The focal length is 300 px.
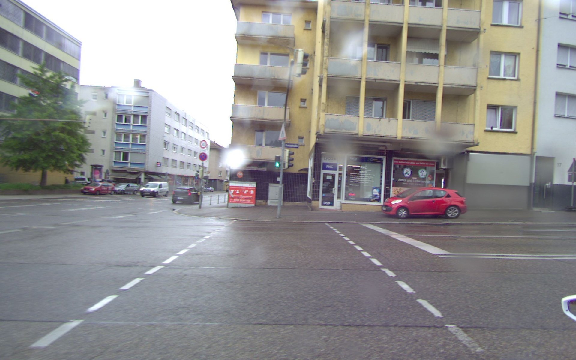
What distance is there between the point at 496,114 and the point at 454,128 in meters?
4.01

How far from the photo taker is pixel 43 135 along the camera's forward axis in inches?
1103

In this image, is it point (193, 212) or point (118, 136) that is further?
point (118, 136)

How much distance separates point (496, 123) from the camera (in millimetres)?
17724

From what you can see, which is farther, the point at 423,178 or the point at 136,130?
the point at 136,130

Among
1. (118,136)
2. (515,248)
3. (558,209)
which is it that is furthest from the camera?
(118,136)

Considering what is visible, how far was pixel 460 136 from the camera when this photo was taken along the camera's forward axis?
1582 centimetres

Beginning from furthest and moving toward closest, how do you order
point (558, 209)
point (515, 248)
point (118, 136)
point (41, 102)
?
point (118, 136) → point (41, 102) → point (558, 209) → point (515, 248)

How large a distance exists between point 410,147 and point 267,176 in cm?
1065

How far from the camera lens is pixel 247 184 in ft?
73.9

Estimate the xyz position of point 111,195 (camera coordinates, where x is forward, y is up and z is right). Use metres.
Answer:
(35.10, -1.50, -21.25)

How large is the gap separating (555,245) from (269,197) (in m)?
17.4

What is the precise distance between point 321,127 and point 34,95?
104 feet

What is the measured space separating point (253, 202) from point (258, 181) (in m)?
1.60

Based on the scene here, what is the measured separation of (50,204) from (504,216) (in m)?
25.8

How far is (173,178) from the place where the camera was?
53636 mm

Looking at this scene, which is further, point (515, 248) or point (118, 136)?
point (118, 136)

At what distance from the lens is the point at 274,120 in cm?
2192

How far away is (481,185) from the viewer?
17500 mm

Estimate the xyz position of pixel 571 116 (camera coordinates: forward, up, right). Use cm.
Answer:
(1774, 380, 1690)

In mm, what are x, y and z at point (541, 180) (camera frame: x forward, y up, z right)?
(17871, 100, 15229)

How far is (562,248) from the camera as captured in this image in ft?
23.2

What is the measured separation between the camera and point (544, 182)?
700 inches
